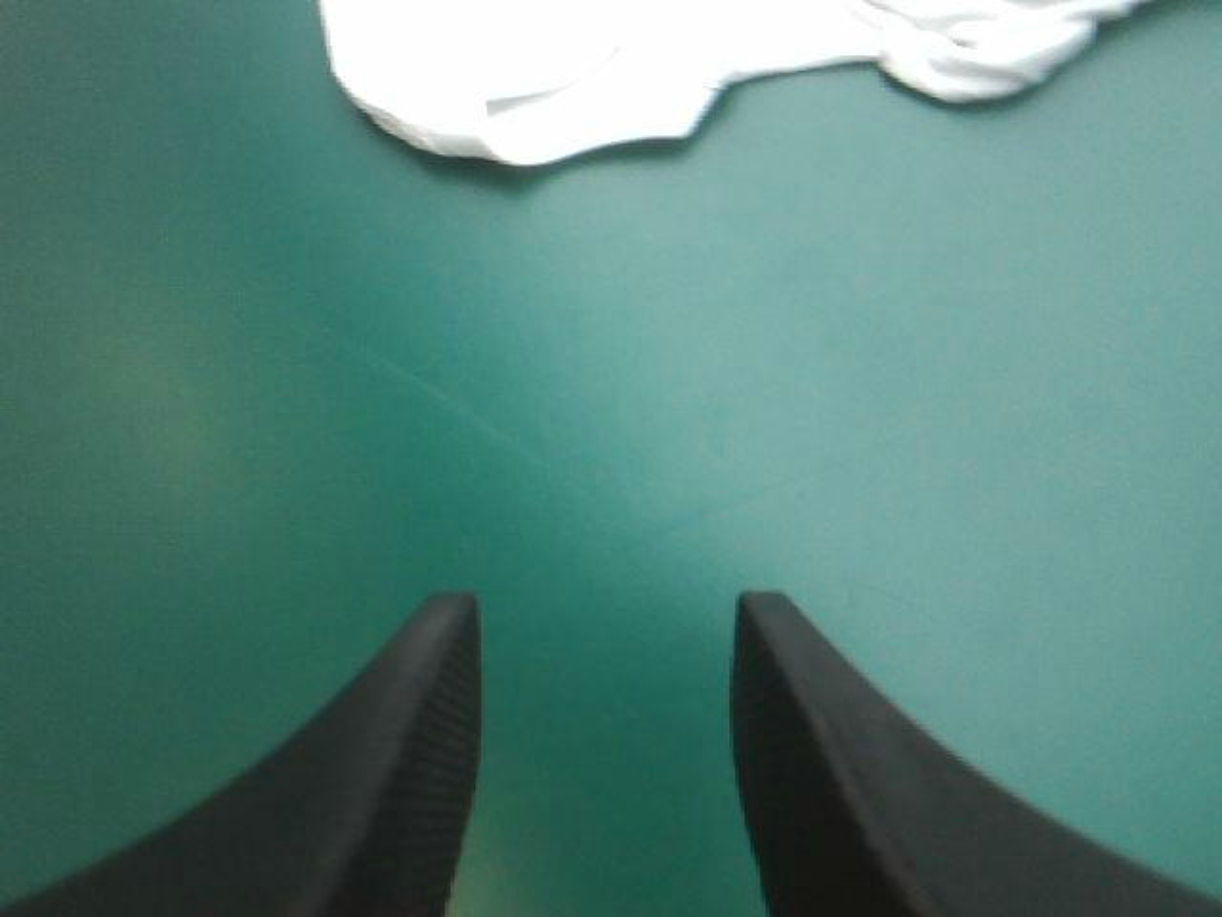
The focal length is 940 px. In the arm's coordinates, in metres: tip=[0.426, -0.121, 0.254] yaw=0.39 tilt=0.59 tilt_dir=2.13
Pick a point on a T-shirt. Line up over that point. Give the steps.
T-shirt: pixel (556, 79)
Spot straight below the gripper: (676, 634)
Error right in the picture ≈ -0.031 m
Error up in the picture ≈ 0.184 m
Picture right, in the arm's axes = (cos(yaw), sin(yaw)) = (cos(0.39), sin(0.39)) = (0.925, 0.380)
Picture up, in the arm's axes = (-sin(yaw), cos(yaw)) = (-0.380, 0.925)
Move = error right × picture right + error up × picture up = -0.031 × (0.925, 0.380) + 0.184 × (-0.380, 0.925) = (-0.099, 0.158) m
New position = tip + move = (0.426, -0.121) + (-0.099, 0.158) = (0.327, 0.037) m
Distance to move = √((-0.099)² + 0.158²) = 0.186 m
Lined up already (within 0.02 m)? 0.186 ≥ 0.02, so no
